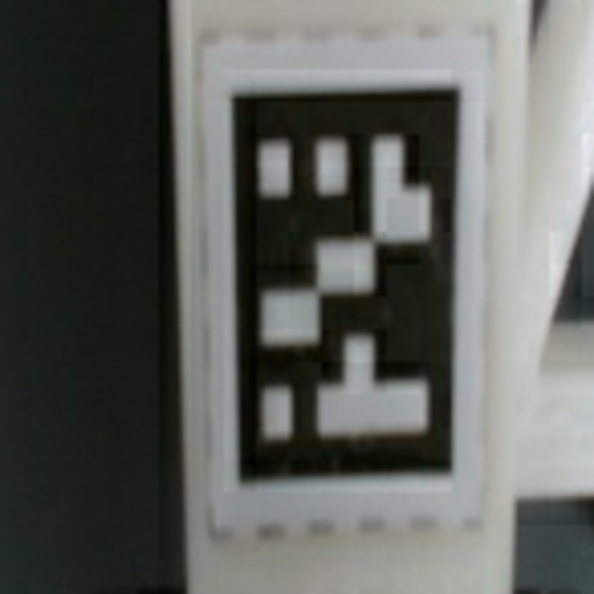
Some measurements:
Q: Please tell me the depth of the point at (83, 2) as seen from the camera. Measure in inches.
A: Approximately 5.0 inches.
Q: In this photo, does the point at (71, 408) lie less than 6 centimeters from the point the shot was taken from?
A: Nope
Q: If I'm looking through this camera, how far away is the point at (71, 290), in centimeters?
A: That's 13.5 centimeters.
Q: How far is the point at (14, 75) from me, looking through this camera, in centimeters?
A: The point at (14, 75) sits about 12.8 centimeters away.
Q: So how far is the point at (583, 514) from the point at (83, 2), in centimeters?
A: I get 12.9 centimeters.
